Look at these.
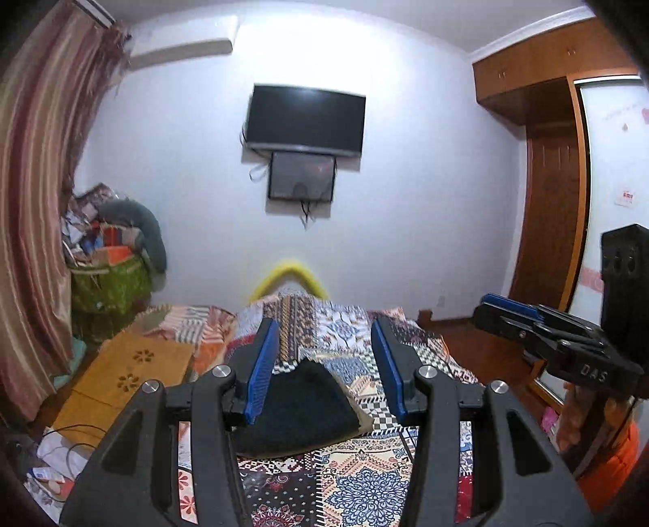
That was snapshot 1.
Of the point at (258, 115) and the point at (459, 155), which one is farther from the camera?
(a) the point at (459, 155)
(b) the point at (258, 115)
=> (a) the point at (459, 155)
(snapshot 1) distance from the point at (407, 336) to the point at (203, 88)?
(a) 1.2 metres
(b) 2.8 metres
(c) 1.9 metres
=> (c) 1.9 metres
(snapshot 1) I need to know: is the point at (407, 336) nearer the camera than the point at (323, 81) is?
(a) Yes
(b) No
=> (a) Yes
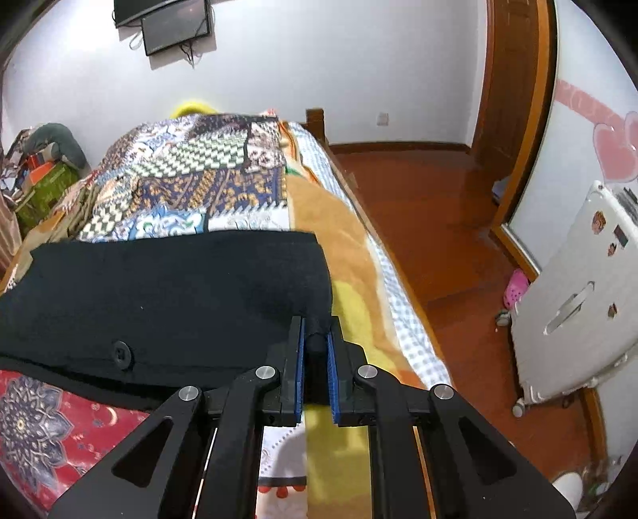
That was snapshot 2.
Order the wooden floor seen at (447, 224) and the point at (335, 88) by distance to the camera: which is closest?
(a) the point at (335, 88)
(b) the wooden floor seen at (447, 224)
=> (b) the wooden floor seen at (447, 224)
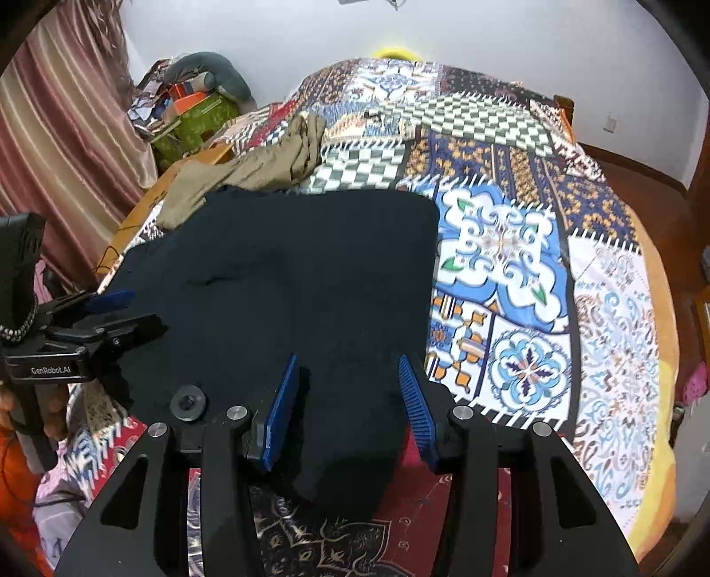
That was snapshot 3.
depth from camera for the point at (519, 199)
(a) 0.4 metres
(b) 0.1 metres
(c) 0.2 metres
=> (c) 0.2 metres
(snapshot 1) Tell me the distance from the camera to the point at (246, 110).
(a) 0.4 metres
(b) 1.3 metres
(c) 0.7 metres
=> (b) 1.3 metres
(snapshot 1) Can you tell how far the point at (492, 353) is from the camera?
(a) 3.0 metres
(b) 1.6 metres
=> (b) 1.6 metres
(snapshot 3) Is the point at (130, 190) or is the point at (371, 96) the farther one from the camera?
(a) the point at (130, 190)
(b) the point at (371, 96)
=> (a) the point at (130, 190)
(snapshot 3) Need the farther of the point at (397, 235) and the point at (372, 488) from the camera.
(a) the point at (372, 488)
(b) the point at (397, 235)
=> (b) the point at (397, 235)
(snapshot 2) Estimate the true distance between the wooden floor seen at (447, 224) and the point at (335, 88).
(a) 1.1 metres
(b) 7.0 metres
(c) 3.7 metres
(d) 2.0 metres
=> (a) 1.1 metres
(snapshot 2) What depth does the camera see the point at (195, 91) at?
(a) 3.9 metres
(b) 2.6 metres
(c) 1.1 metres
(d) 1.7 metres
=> (c) 1.1 metres
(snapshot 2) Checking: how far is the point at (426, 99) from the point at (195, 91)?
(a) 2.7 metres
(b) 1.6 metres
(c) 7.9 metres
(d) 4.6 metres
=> (b) 1.6 metres
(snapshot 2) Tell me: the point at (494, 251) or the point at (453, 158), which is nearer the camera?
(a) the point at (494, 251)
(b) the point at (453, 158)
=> (a) the point at (494, 251)
